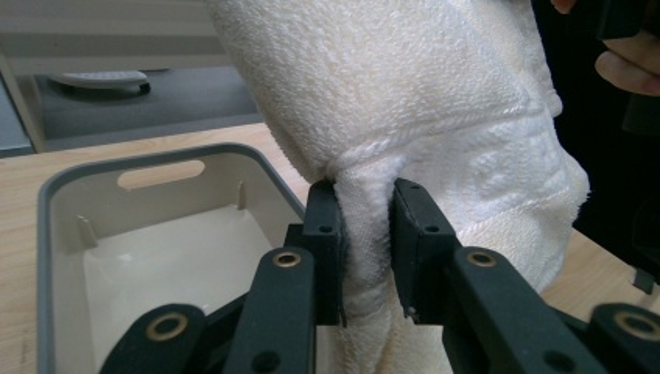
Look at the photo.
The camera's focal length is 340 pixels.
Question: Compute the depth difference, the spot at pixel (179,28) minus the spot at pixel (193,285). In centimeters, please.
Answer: ~97.7 cm

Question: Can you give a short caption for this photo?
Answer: Gripper holding a white towel

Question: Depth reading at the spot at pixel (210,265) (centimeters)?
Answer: ~34.7 cm

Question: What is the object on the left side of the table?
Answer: An empty plastic bin

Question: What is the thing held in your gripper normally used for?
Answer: Drying or wiping things

